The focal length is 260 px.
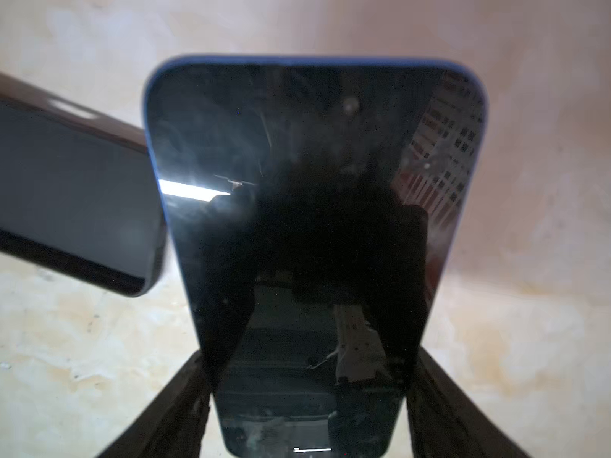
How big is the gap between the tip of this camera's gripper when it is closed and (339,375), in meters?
0.015

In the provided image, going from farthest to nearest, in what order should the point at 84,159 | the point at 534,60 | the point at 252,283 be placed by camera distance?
the point at 84,159 → the point at 534,60 → the point at 252,283

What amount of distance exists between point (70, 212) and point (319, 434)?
154 millimetres

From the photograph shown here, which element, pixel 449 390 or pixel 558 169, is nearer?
pixel 449 390

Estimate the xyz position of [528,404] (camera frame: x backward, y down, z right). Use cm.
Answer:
(-14.8, 9.5, 12.9)

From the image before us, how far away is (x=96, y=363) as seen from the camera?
0.545ft

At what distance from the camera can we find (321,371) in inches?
3.32

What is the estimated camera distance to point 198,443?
84mm

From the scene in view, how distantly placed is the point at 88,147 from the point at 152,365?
0.124 m

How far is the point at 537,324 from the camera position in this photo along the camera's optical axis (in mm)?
132

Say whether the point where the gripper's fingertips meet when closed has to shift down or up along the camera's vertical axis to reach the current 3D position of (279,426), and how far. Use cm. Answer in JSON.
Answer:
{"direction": "down", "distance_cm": 2.1}

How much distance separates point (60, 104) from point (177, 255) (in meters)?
0.112

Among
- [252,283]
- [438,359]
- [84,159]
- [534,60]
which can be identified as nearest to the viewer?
[252,283]

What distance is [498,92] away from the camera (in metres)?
0.101

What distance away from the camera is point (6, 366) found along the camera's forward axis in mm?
173

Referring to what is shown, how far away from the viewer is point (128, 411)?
0.583 feet

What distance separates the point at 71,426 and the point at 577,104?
339mm

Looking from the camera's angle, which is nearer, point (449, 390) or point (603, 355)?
point (449, 390)

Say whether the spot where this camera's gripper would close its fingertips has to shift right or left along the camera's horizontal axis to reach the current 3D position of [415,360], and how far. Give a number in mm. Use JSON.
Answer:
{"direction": "right", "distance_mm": 36}

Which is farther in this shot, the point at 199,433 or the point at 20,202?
the point at 20,202

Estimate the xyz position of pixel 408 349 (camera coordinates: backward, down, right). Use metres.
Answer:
(-0.080, 0.035, 0.032)

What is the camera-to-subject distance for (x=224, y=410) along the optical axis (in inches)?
3.71

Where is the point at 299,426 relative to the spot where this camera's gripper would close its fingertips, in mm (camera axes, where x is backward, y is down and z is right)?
(-3, 21, -2)

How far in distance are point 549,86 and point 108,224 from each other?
20.7 cm

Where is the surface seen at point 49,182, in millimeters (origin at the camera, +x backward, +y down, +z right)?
(-128, -22, -127)

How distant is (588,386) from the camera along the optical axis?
5.55 inches

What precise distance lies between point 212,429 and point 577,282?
22.7cm
